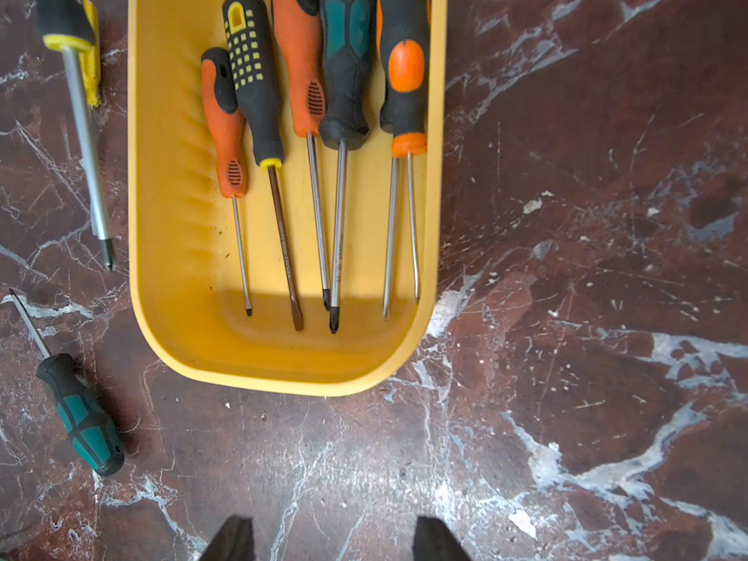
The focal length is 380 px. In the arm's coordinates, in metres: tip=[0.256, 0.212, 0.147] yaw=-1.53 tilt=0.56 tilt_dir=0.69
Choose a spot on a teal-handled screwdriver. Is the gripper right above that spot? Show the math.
Teal-handled screwdriver: pixel (88, 423)
Going straight down, the gripper lands at: (417, 398)
Error right in the picture ≈ -0.239 m
Error up in the picture ≈ -0.033 m
Picture right, in the arm's axes = (cos(yaw), sin(yaw)) = (cos(-1.53), sin(-1.53)) = (0.041, -0.999)
Picture up, in the arm's axes = (-sin(yaw), cos(yaw)) = (0.999, 0.041)
Move = error right × picture right + error up × picture up = -0.239 × (0.041, -0.999) + (-0.033) × (0.999, 0.041) = (-0.043, 0.237) m
Target = tip + move = (0.256, 0.212) + (-0.043, 0.237) = (0.213, 0.449) m
Distance to move = √((-0.043)² + 0.237²) = 0.241 m
Lined up (within 0.02 m)? 0.241 ≥ 0.02, so no
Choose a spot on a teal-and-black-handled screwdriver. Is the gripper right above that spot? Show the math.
Teal-and-black-handled screwdriver: pixel (341, 130)
Going straight down, the gripper lands at: (417, 398)
Error right in the picture ≈ -0.037 m
Error up in the picture ≈ 0.139 m
Picture right, in the arm's axes = (cos(yaw), sin(yaw)) = (cos(-1.53), sin(-1.53)) = (0.041, -0.999)
Picture up, in the arm's axes = (-sin(yaw), cos(yaw)) = (0.999, 0.041)
Move = error right × picture right + error up × picture up = -0.037 × (0.041, -0.999) + 0.139 × (0.999, 0.041) = (0.137, 0.043) m
Target = tip + move = (0.256, 0.212) + (0.137, 0.043) = (0.393, 0.255) m
Distance to move = √(0.137² + 0.043²) = 0.144 m
Lined up (within 0.02 m)? 0.144 ≥ 0.02, so no
